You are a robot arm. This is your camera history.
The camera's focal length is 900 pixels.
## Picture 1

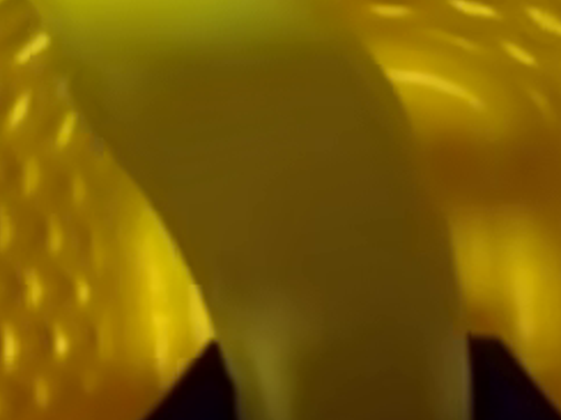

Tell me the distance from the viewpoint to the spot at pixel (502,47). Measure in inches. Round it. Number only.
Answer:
10
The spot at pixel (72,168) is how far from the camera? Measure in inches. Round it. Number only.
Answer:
10
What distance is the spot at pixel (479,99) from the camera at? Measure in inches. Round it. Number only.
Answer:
11
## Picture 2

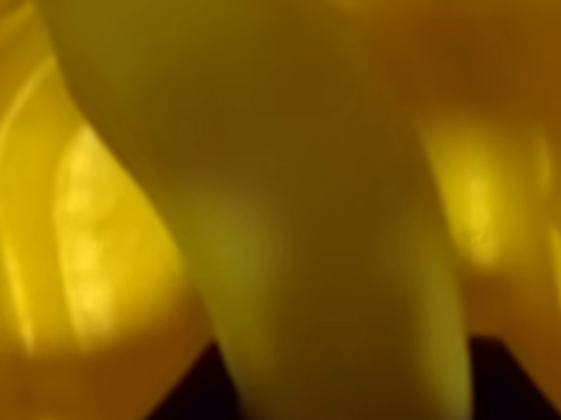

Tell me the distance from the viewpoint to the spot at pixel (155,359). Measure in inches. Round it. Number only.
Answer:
8
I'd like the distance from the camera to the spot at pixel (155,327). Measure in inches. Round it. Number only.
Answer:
8
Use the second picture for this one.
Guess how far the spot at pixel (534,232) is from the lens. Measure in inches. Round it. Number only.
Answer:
8
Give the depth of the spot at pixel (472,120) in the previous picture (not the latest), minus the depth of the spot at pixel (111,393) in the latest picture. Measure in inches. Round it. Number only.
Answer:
2
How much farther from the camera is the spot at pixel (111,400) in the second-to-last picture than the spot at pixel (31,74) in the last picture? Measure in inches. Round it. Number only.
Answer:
2
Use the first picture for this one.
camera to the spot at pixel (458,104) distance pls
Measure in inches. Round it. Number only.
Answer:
11
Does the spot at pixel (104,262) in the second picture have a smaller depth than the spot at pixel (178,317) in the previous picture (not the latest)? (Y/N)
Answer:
Y.
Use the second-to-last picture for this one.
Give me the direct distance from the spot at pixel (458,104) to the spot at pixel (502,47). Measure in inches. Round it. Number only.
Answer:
1
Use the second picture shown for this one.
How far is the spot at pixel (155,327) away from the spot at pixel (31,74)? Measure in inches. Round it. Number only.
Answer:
3
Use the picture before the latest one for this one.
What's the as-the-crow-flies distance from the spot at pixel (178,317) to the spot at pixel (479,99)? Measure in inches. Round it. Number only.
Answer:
4
